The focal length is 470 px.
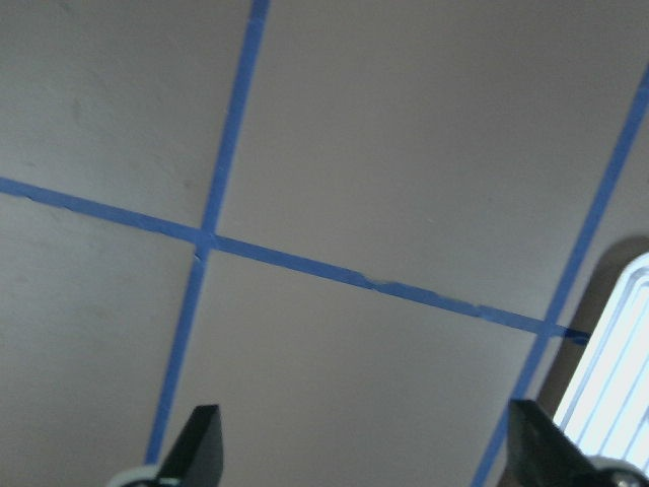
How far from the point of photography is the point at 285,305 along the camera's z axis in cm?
31.7

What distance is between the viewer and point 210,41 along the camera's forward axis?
27.5cm

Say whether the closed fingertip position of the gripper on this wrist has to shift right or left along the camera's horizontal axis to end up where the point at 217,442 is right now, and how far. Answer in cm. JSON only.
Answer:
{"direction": "left", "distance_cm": 4.4}

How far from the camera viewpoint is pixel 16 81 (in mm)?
280

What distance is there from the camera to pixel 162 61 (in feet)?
0.91

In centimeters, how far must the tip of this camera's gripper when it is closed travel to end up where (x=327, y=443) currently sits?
20.5

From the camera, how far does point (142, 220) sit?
0.30 metres

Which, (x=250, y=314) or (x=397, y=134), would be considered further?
(x=250, y=314)

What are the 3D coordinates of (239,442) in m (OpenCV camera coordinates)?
(-0.063, 0.145, 0.344)

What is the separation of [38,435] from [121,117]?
23.9 cm

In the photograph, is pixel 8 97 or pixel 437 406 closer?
pixel 8 97

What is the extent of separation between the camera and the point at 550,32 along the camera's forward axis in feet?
0.91

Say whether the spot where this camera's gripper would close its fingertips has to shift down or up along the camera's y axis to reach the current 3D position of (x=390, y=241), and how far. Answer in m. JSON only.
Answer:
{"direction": "up", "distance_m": 0.059}

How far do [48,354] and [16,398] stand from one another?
1.74 inches

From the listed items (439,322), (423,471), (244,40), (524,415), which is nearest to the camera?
(524,415)

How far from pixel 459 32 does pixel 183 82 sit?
16.6cm

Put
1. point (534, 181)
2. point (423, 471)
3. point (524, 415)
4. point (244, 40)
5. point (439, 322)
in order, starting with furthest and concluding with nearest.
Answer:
point (423, 471), point (439, 322), point (534, 181), point (244, 40), point (524, 415)

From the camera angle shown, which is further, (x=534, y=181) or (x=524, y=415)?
(x=534, y=181)

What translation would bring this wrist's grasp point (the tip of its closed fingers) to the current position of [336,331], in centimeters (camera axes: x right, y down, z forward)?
(-0.5, 0.2, 16.2)

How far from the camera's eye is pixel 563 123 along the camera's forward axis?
28.9 centimetres

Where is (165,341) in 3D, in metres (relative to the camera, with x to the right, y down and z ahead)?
(-0.110, 0.067, 0.323)

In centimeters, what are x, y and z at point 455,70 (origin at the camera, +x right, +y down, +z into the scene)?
(7.7, -10.3, 28.1)

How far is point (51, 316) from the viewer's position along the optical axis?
1.042 feet

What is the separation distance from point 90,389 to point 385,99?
28.1cm

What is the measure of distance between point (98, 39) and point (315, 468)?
321 millimetres

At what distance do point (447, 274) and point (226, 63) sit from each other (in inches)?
7.54

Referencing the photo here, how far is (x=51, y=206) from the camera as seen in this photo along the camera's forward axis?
0.981 feet
